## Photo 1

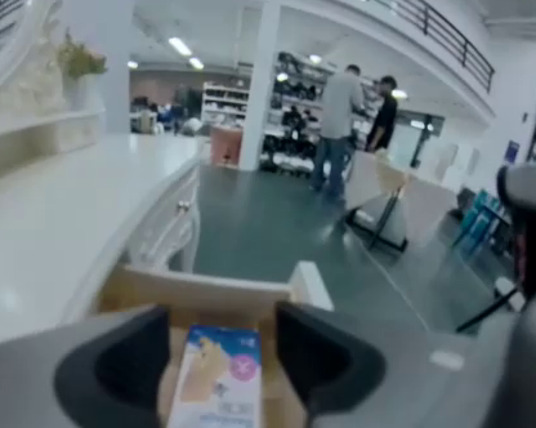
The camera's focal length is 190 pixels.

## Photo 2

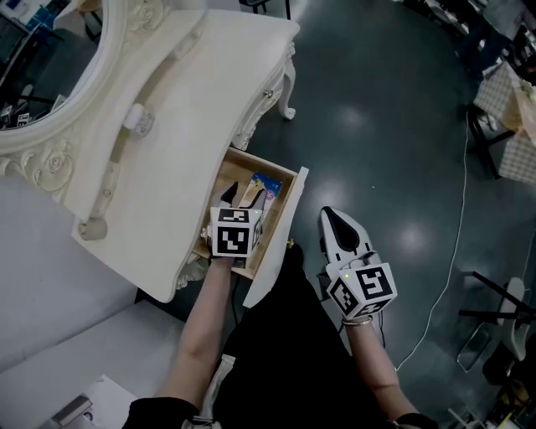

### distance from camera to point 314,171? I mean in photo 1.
Roughly 257.1 cm

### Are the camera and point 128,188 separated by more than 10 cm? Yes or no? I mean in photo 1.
Yes

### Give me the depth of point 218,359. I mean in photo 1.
Roughly 18.6 cm

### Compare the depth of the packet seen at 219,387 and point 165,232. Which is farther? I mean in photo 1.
Point 165,232

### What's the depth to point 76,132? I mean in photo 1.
Roughly 29.0 cm

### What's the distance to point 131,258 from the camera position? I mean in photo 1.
Roughly 20.7 cm

